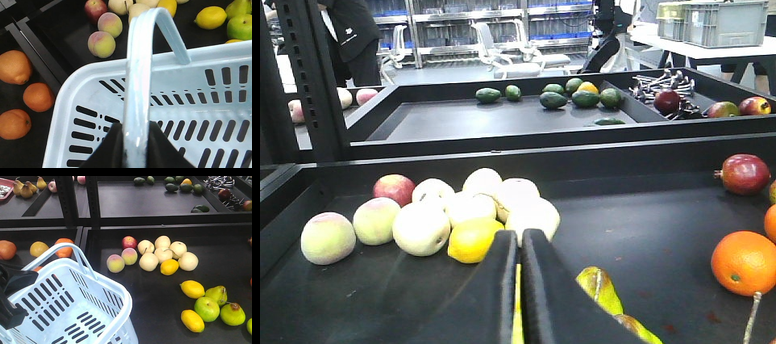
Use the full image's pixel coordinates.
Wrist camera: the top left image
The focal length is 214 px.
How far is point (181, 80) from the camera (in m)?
0.253
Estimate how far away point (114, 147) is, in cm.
8.9
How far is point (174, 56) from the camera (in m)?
0.220
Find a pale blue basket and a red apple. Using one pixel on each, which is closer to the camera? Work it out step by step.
Pale blue basket: pixel (64, 96), depth: about 26.2 cm
Red apple: pixel (95, 8), depth: about 67.4 cm
Comparison: 26.2 < 67.4
Answer: pale blue basket
